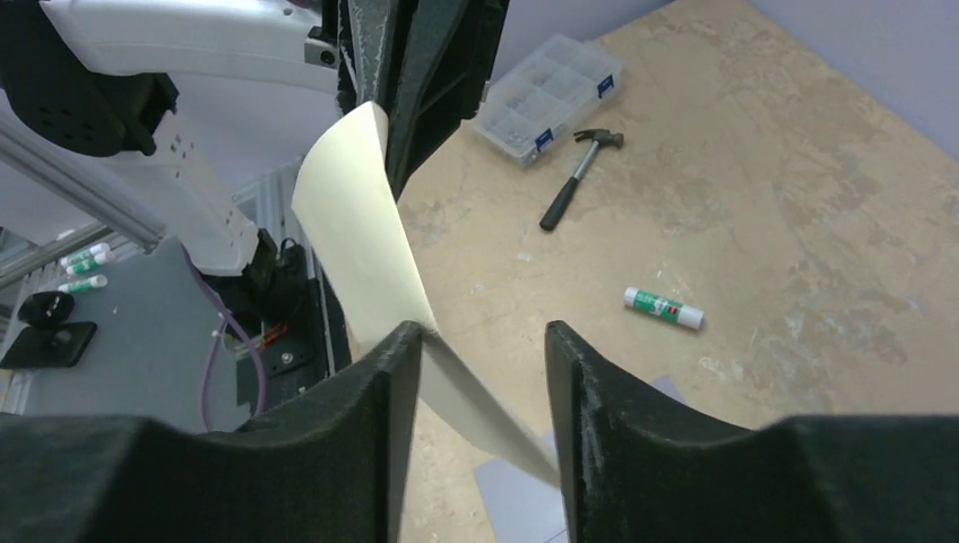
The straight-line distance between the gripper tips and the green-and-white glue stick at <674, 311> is 40 centimeters.
